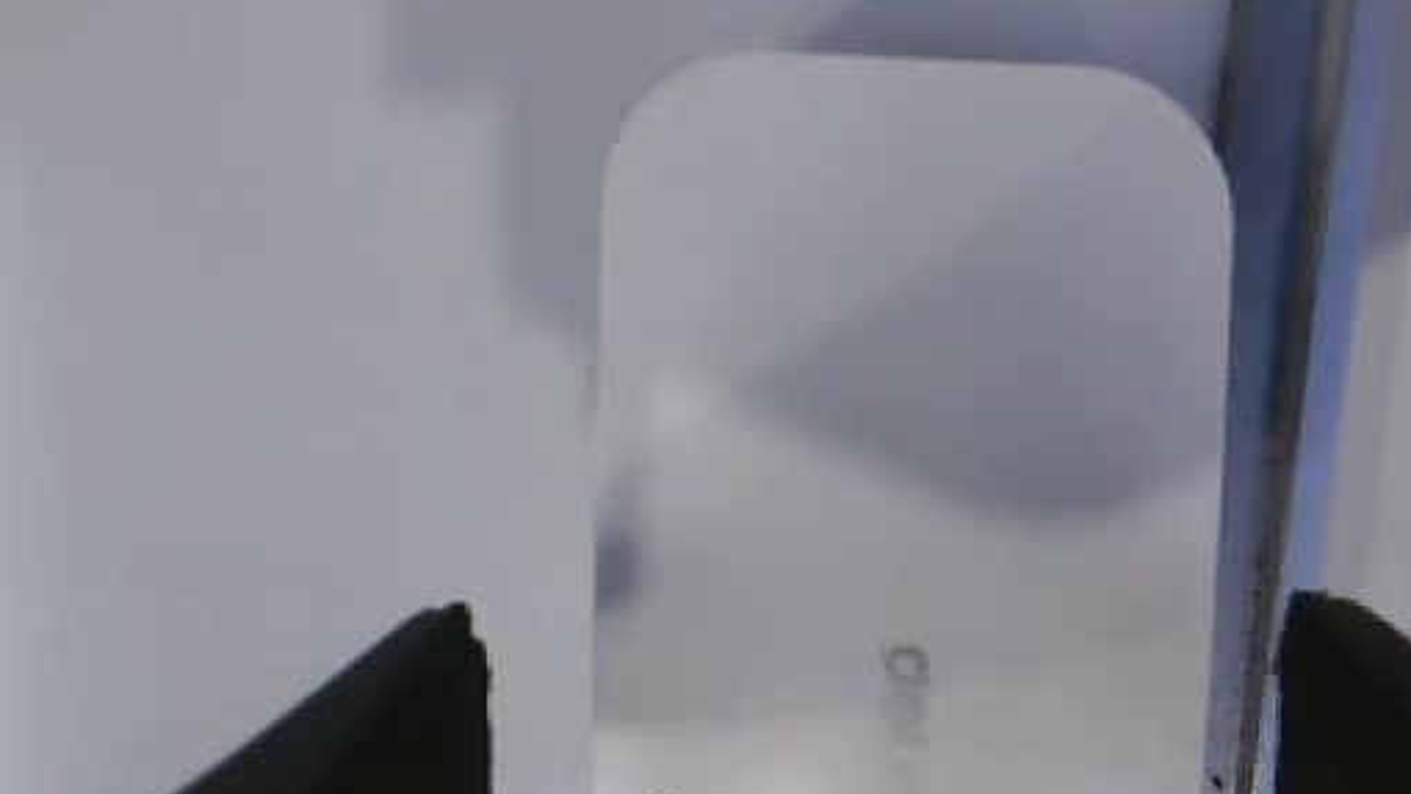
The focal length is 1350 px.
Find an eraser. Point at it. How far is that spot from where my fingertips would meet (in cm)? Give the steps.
Where the fingertips would meet: at (878, 687), depth ≈ 12.1 cm
Eraser: at (914, 618), depth ≈ 13.7 cm
Forward = object depth - fingertip depth = 13.7 - 12.1 = 1.6 cm
Right of the fingertips ≈ 0.3 cm
Down from the fingertips ≈ -0.4 cm
Total distance = sqrt(forward^2 + right^2 + down^2) = sqrt(1.6^2 + 0.3^2 + (-0.4)^2) = 1.7 cm
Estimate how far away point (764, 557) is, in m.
0.136
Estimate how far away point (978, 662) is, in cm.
13.7
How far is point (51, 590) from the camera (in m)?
0.170
